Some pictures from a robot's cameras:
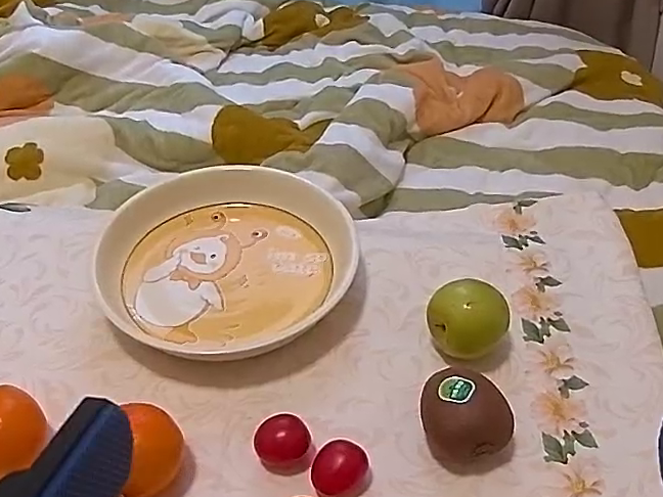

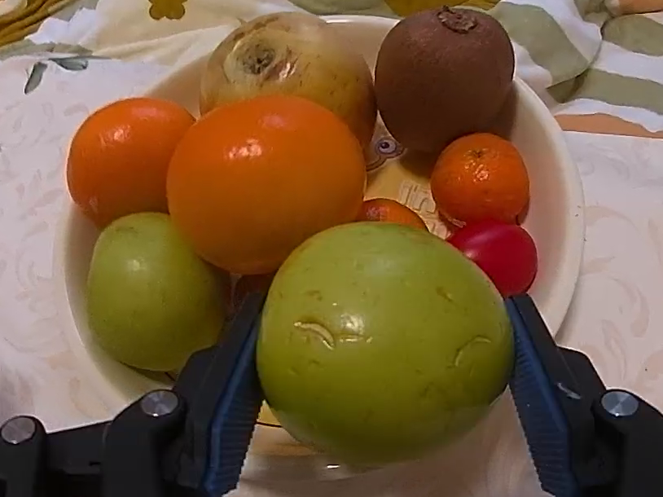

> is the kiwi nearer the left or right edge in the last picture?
right
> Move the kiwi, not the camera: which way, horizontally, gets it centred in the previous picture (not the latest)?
left
